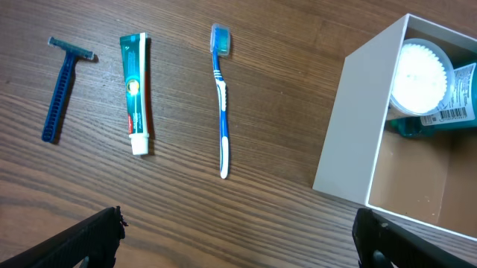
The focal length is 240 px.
Compute the x-y correction (end-effector frame, no approach) needed to point the gripper at the blue razor at (75, 52).
Answer:
7.4 in left, 1.4 in up
In this image, how far are the gripper's fingertips from the toothbrush at (220, 30)?
Answer:
10.2 in
Find the left/right offset of the toothpaste tube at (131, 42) relative to the tips of the gripper.
Answer:
5.0 in left
What vertical jog, in the end effector's frame, puts the fingertips in line with the toothpaste tube?
Answer:
1.8 in up
How far ahead of the fingertips is the toothpaste tube, measured along the gripper's pointing direction?
Answer:
9.2 in
